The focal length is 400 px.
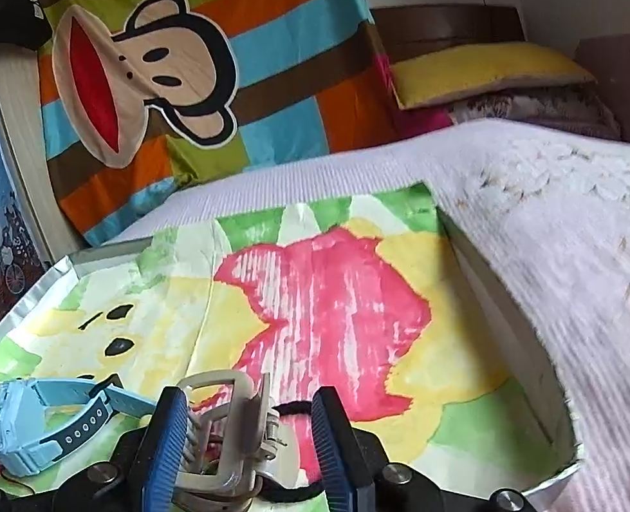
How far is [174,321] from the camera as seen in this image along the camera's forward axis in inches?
10.59

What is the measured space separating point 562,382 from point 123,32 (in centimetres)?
161.1

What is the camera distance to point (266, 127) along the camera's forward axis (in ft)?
4.423

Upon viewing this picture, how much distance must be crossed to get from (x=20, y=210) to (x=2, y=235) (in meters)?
0.184

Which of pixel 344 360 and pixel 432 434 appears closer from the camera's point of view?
pixel 432 434

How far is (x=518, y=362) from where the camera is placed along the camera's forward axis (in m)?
0.178

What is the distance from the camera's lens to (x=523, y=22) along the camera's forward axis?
4.306 feet

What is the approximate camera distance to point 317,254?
0.301 meters

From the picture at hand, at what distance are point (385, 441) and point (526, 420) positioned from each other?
0.069 metres

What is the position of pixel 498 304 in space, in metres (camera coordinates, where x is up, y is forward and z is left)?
(-0.025, 0.209, -0.106)

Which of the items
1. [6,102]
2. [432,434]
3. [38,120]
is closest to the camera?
[432,434]

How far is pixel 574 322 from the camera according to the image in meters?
0.190

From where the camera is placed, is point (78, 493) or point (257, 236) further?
point (257, 236)

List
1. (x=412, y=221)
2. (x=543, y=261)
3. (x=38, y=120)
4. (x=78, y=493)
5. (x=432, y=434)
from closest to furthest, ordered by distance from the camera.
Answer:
(x=78, y=493), (x=432, y=434), (x=543, y=261), (x=412, y=221), (x=38, y=120)

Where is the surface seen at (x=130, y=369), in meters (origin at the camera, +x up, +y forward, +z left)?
(-0.072, 0.226, 0.116)

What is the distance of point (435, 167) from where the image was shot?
39.6 cm

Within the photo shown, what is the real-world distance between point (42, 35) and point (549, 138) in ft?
4.877

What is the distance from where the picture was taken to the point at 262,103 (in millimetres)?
1340

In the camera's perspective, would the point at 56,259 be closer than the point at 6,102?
No

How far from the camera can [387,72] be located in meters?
1.169

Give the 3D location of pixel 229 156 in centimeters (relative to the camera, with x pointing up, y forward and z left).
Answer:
(34.3, 129.7, 28.1)

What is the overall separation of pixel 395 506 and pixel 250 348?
0.181 metres

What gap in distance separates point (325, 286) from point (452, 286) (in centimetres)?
8.9
